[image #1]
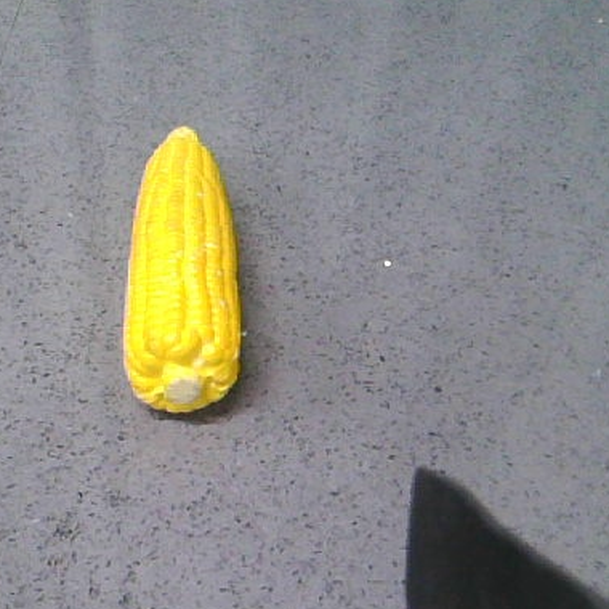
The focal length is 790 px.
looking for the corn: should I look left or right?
left
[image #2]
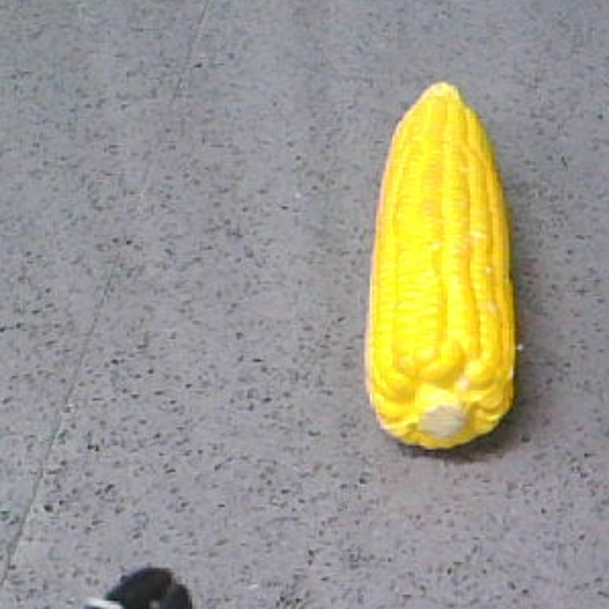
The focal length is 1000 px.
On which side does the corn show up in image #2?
right
